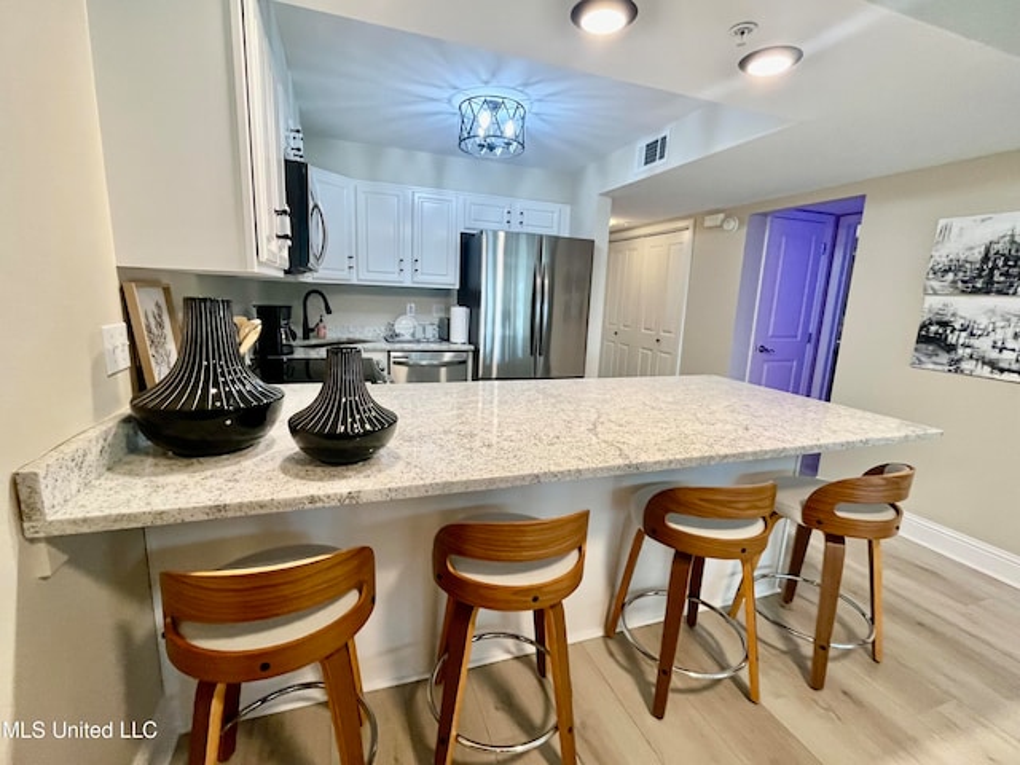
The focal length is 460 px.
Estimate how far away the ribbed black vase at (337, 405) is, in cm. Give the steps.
Endpoints: (361, 350), (304, 453)
Physical size ≈ 27.7 cm
Size in pixels = sqrt((361 - 304)^2 + (453 - 350)^2) = 118 px
Distance from the camera = focal length * physical size / size in pixels = 460 * 27.7 / 118 = 108.0 cm
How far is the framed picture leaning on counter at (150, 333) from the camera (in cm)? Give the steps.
Endpoints: (134, 280), (158, 382)
Physical size ≈ 29.6 cm
Size in pixels = sqrt((158 - 134)^2 + (382 - 280)^2) = 105 px
Distance from the camera = focal length * physical size / size in pixels = 460 * 29.6 / 105 = 129.7 cm
